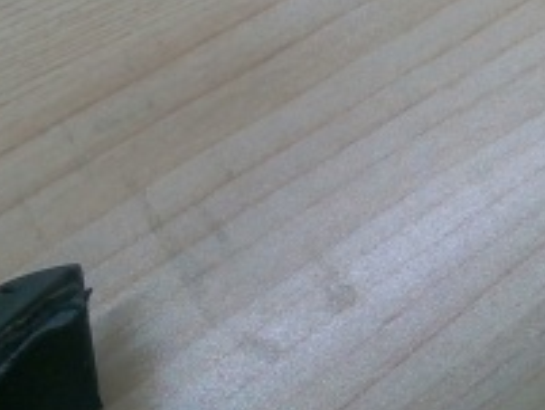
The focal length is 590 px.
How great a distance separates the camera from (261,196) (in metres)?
0.11

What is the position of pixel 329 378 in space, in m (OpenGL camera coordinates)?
(0.010, -0.029, -0.097)

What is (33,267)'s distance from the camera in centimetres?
11.0

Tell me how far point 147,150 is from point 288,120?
28mm

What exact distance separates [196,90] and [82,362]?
0.06 metres

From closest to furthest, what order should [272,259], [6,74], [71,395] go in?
[71,395] → [272,259] → [6,74]

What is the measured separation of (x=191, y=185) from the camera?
4.52 inches

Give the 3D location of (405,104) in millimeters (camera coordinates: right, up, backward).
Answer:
(27, 20, -119)

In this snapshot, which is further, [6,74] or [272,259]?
[6,74]

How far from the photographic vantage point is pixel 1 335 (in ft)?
0.23

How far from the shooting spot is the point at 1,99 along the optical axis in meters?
0.13

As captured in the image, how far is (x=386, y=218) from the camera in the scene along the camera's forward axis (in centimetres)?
10.9

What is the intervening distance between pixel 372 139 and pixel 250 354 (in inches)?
1.88

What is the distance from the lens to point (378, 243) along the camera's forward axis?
10.7cm

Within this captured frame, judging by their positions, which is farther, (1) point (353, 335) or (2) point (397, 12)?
(2) point (397, 12)

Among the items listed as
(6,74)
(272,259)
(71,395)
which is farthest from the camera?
(6,74)

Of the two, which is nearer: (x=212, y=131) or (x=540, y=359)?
(x=540, y=359)

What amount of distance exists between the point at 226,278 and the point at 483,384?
48mm

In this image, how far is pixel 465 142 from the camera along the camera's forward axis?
0.12 m

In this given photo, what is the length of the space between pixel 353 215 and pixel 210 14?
0.06m

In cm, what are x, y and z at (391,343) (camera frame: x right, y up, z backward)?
(2.1, -2.4, -9.9)

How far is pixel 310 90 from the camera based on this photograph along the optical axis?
0.12 m

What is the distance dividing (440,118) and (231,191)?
44 mm
